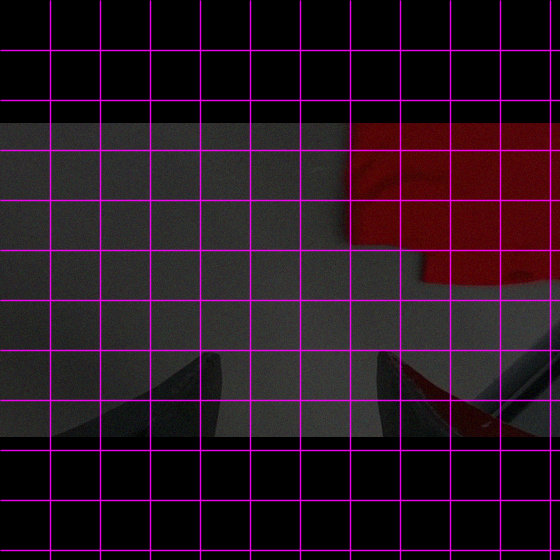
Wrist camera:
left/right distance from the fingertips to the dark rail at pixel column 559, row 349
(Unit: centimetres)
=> Right by 22.7 centimeters
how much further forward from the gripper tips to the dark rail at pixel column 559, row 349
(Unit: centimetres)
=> ~13.4 centimeters
